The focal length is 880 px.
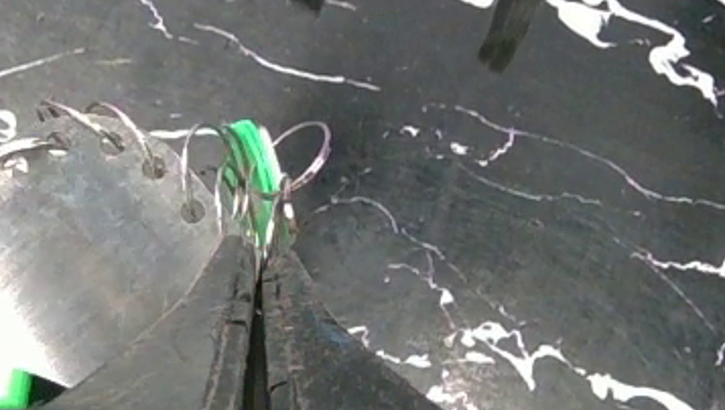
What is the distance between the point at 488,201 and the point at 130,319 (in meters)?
0.111

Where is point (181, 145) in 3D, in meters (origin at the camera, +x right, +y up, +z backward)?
(-0.046, 0.015, -0.220)

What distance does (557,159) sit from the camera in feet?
0.804

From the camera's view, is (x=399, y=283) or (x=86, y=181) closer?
(x=86, y=181)

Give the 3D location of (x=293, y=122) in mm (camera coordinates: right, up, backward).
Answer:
(-19, 22, -231)

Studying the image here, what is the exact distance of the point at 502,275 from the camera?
0.222 meters

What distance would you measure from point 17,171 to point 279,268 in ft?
0.207

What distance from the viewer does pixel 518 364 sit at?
0.694 ft

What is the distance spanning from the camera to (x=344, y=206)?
0.729ft

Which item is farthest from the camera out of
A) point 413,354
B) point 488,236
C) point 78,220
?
point 488,236

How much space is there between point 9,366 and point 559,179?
0.151 meters

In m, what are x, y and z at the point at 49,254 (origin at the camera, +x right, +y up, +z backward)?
(-0.056, -0.009, -0.152)

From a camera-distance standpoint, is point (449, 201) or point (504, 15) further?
point (449, 201)

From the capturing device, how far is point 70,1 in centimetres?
23.6

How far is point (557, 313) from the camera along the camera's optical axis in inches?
8.69

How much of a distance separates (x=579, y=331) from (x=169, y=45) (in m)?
0.129

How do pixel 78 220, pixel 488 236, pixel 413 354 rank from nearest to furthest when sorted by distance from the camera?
pixel 78 220
pixel 413 354
pixel 488 236

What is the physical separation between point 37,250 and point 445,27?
0.488 feet

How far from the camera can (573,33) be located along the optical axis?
27.2cm

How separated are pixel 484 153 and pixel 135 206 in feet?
0.372

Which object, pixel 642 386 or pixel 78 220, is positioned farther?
pixel 642 386

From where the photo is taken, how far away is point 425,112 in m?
0.243

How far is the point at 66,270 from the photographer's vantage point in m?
0.151
